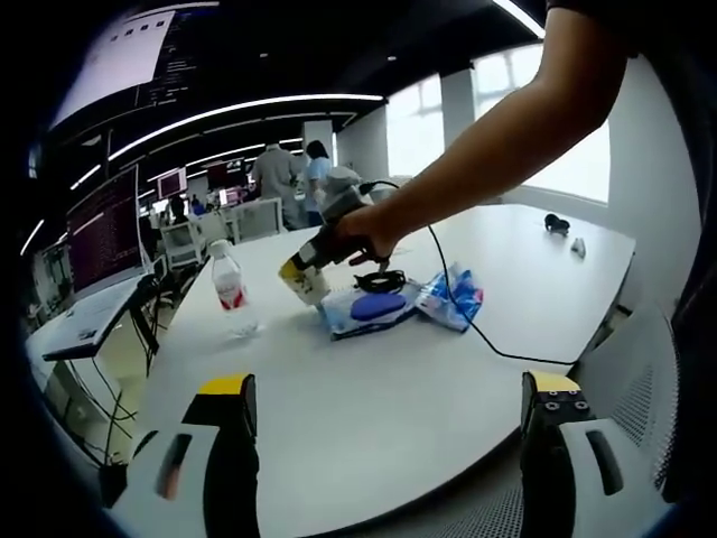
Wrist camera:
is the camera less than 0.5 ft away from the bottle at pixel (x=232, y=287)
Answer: No.
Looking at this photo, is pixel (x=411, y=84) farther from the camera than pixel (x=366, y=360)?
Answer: Yes.
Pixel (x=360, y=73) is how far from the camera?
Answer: 9.9 ft.
